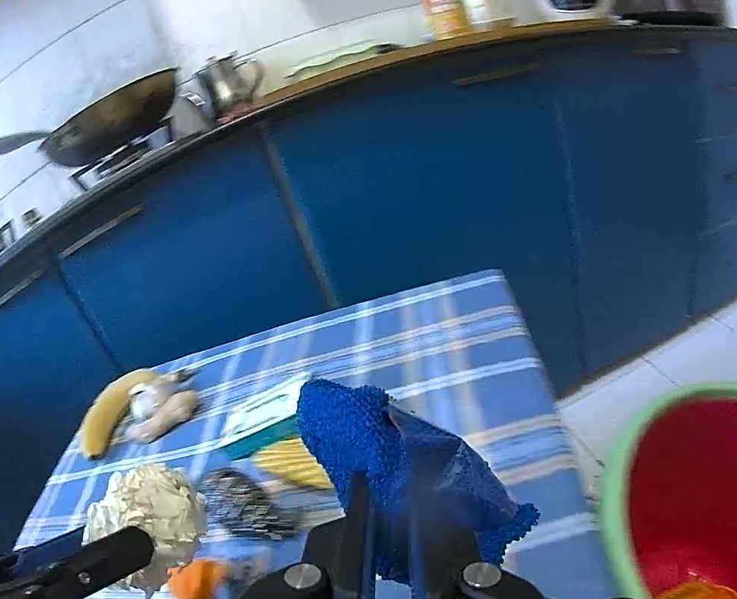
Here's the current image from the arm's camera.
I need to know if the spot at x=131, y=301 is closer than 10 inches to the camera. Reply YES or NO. NO.
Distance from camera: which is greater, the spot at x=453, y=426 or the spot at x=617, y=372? The spot at x=617, y=372.
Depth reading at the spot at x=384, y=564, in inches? 4.1 inches.
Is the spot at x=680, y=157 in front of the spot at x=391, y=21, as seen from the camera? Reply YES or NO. YES.
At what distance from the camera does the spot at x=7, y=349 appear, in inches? 24.9 inches.
